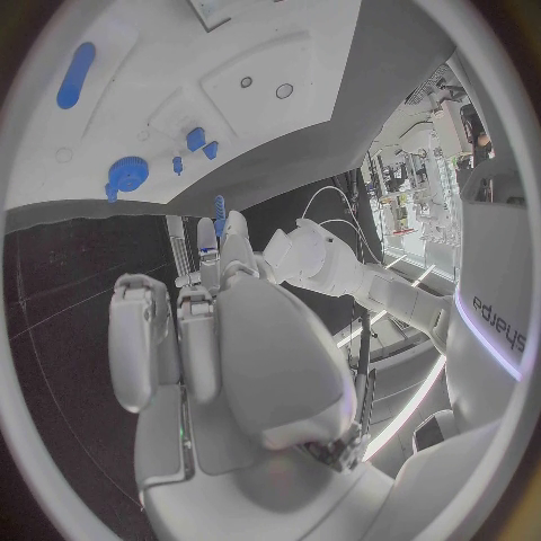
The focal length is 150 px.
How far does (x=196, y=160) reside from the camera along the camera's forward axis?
22.2 centimetres

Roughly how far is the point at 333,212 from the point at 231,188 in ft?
1.896

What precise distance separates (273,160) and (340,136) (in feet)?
0.561

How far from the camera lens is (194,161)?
222 mm

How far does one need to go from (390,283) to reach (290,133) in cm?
42.1

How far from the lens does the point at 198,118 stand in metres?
0.138

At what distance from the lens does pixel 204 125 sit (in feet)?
0.498

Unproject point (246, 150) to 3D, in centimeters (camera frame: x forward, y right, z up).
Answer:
(25.2, -3.7, 18.0)

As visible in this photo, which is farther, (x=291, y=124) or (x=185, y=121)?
(x=291, y=124)

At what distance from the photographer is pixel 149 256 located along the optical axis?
705 mm

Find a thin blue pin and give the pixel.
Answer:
(219, 210)

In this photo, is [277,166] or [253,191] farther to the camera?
[253,191]

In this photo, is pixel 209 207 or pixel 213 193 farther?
pixel 209 207

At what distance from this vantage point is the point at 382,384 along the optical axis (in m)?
1.995

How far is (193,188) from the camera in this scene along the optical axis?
12.64 inches

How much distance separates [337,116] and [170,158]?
0.291 metres

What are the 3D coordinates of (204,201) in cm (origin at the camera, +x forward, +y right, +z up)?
(42.7, -18.7, 16.9)

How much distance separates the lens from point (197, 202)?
0.415m
